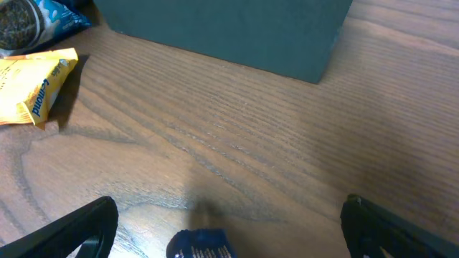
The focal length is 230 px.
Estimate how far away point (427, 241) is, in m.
0.063
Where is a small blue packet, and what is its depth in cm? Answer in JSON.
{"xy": [201, 243], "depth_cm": 11.9}
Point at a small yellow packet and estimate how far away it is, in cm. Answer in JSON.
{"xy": [34, 72], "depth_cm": 17.6}
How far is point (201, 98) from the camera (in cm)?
18.6
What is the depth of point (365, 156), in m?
0.156
